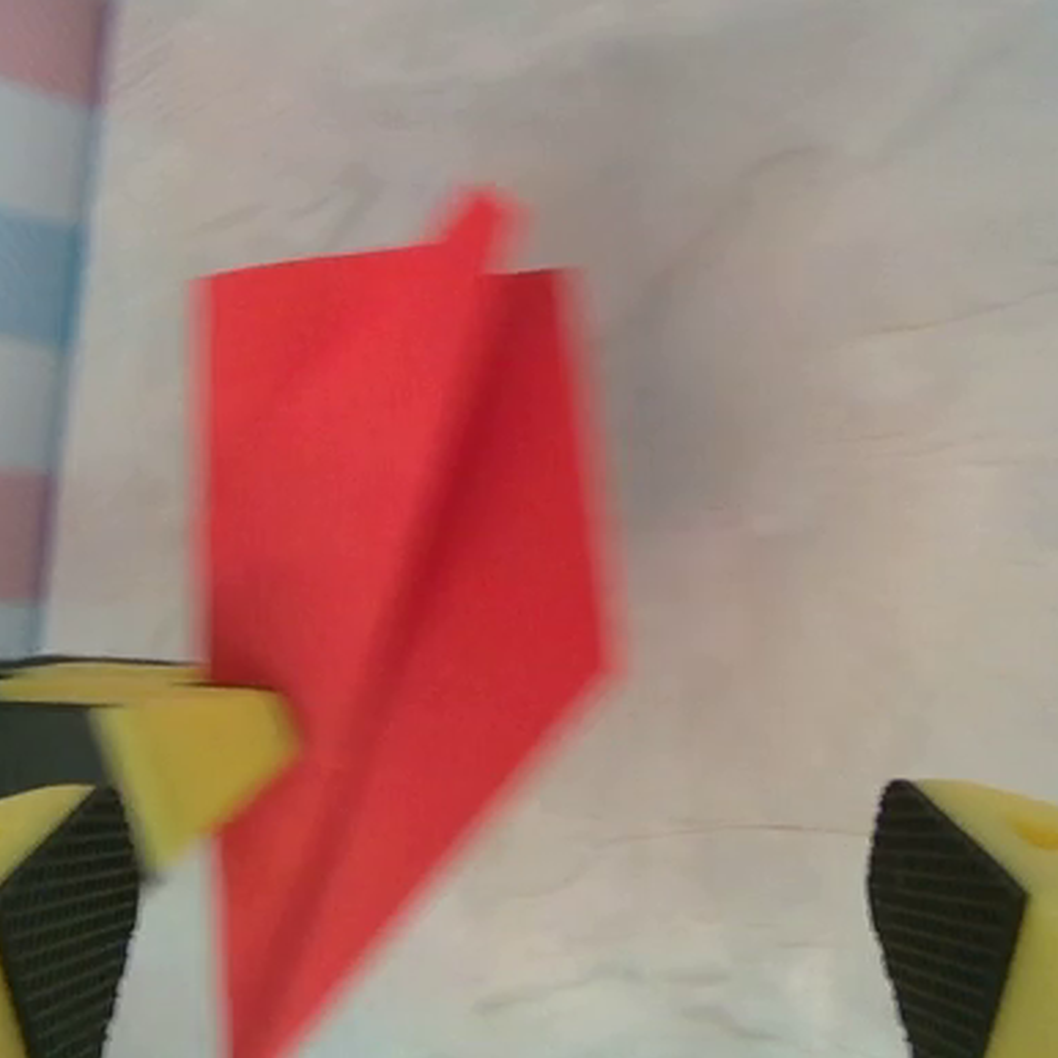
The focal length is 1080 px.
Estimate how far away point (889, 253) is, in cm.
27.3
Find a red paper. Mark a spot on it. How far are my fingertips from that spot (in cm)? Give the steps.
Where the fingertips would meet: at (500, 837), depth: about 9.3 cm
Red paper: at (401, 566), depth: about 23.2 cm
Ahead = object depth - fingertip depth = 23.2 - 9.3 = 13.9 cm
Right of the fingertips: about -1.9 cm
Down from the fingertips: about -0.6 cm
Distance = sqrt(ahead^2 + right^2 + down^2) = sqrt(13.9^2 + (-1.9)^2 + (-0.6)^2) = 14.0 cm
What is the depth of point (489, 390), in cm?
24.7
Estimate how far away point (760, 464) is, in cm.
29.5
